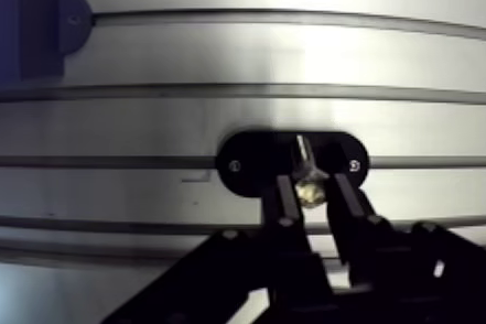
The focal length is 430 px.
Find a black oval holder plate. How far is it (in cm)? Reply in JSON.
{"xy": [256, 151], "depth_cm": 27.8}
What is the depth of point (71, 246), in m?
0.31
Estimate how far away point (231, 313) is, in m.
0.13
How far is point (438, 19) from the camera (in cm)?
26.8
